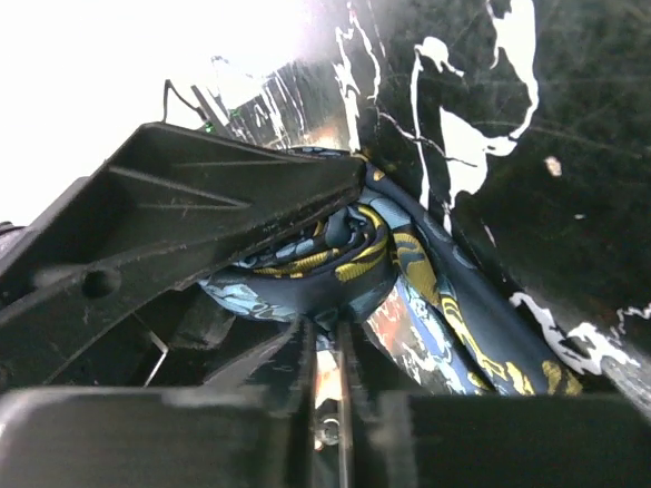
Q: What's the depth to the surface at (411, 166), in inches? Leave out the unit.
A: 4.3
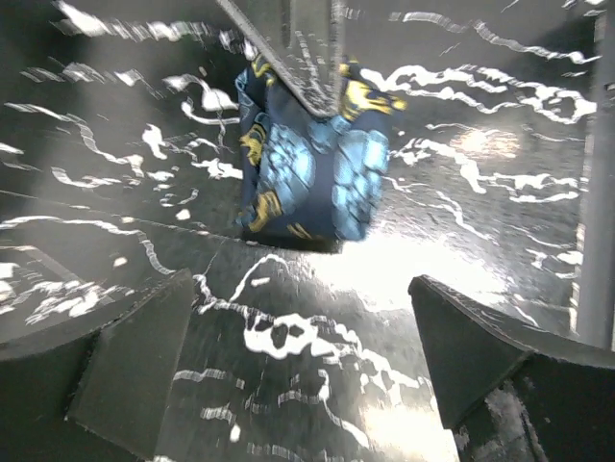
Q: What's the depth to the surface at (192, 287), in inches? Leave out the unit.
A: 5.9
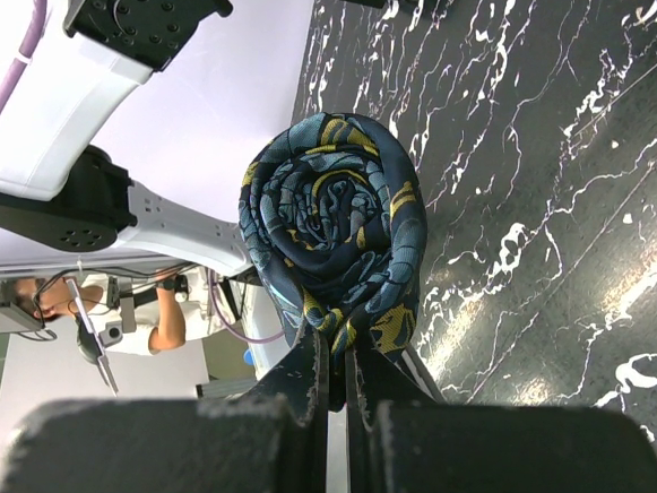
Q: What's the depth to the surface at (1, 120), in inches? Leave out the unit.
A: 12.4
